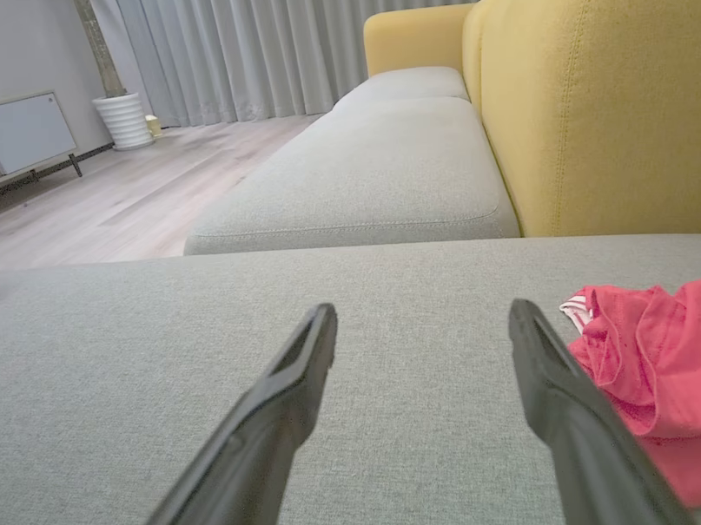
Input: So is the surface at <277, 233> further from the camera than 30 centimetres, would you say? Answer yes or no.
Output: yes
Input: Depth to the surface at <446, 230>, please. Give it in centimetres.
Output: I'd estimate 64.4 centimetres.
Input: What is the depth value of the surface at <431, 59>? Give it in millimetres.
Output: About 2684 millimetres from the camera.
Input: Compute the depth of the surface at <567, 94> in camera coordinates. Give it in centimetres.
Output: That's 49.8 centimetres.
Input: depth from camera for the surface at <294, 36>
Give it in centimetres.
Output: The surface at <294, 36> sits about 364.9 centimetres away.
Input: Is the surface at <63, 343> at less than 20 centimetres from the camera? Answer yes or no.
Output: no
